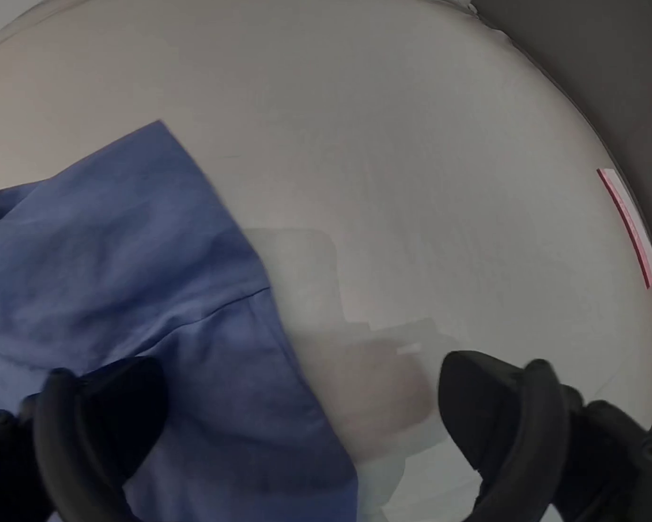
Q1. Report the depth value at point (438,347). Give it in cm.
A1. 11.5

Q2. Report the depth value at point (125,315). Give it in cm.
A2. 7.7

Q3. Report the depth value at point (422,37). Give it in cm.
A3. 26.7

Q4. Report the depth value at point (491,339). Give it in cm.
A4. 12.3

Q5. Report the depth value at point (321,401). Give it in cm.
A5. 9.4

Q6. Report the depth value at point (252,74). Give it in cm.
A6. 16.0

